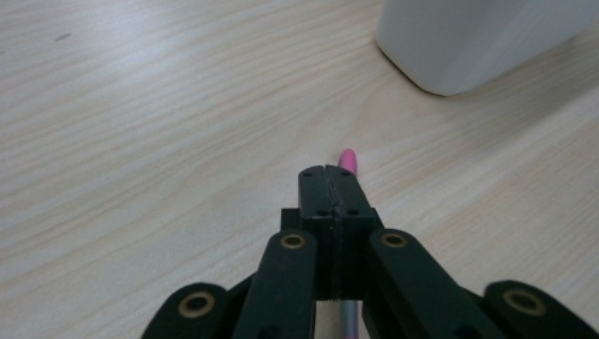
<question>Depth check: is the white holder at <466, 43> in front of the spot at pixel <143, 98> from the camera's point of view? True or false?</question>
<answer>True</answer>
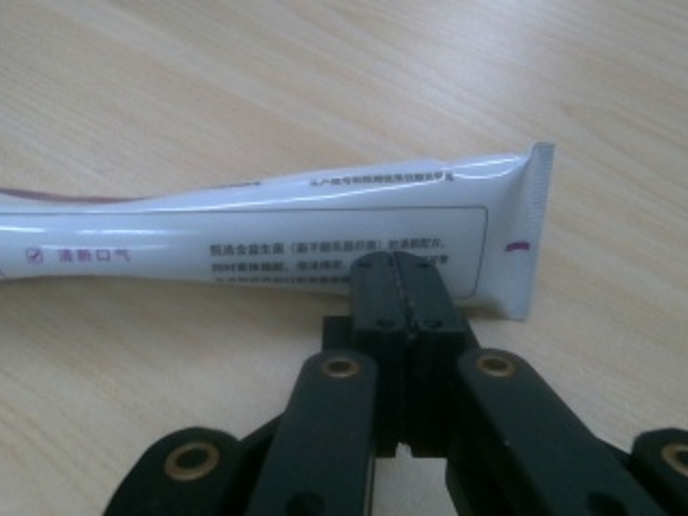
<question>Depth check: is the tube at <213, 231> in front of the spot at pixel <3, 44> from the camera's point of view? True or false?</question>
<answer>True</answer>
